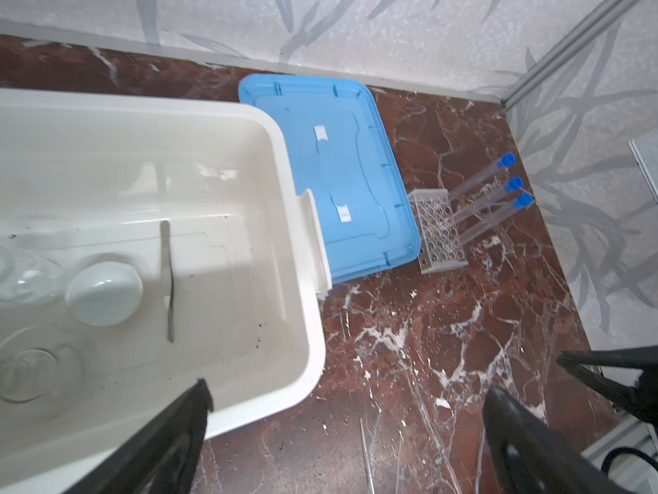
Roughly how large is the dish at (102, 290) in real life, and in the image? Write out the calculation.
Actual size ≈ 6.6 cm
Edges: (94, 264), (115, 324)
Apparent size = sqrt((115 - 94)^2 + (324 - 264)^2) = 64 px
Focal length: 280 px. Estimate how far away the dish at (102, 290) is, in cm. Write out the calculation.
Depth = focal length * actual size / apparent size = 280 * 6.6 / 64 = 28.9 cm
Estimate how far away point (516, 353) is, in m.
0.511
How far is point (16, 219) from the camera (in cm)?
30.4
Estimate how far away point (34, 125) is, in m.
0.209
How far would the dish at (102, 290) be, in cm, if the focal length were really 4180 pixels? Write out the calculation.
Depth = focal length * actual size / apparent size = 4180 * 6.6 / 64 = 431.1 cm
